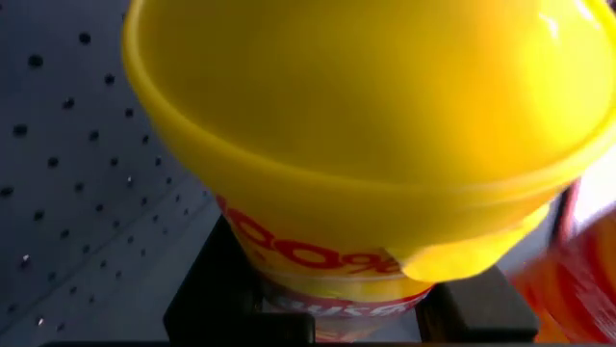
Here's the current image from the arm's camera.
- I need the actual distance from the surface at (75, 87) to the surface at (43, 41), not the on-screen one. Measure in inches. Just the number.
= 1.2
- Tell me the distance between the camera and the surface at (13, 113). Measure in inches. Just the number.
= 7.1
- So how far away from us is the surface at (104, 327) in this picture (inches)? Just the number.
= 10.0
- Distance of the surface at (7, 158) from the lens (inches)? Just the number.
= 7.3
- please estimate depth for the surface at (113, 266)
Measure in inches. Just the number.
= 10.5
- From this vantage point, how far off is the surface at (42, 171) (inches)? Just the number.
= 8.1
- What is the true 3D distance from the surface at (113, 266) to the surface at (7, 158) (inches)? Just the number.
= 4.7
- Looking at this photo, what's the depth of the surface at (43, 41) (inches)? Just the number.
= 7.0
